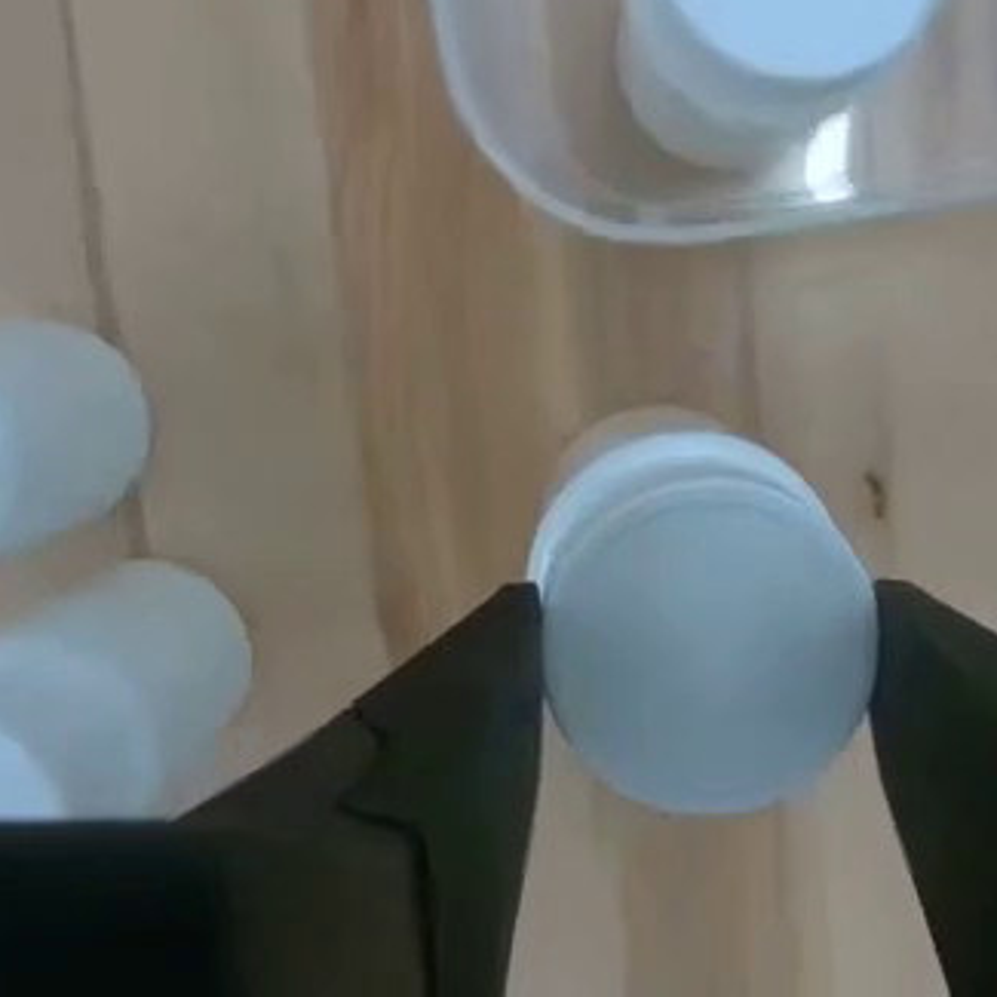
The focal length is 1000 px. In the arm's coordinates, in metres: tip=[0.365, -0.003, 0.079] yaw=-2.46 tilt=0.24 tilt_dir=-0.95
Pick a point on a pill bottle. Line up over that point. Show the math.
Pill bottle: pixel (697, 615)
Spot straight below the gripper: (703, 625)
Error right in the image ≈ -0.001 m
Error up in the image ≈ 0.002 m
Image right, in the arm's axes = (cos(yaw), sin(yaw)) = (cos(-2.46), sin(-2.46)) = (-0.777, -0.630)
Image up, in the arm's axes = (-sin(yaw), cos(yaw)) = (0.630, -0.777)
Move = error right × image right + error up × image up = -0.001 × (-0.777, -0.630) + 0.002 × (0.630, -0.777) = (0.002, -0.001) m
Target = tip + move = (0.365, -0.003) + (0.002, -0.001) = (0.367, -0.004) m
Length of the move = √(0.002² + (-0.001)²) = 0.002 m
Lined up before the move (within 0.02 m)? 0.002 < 0.02, so yes
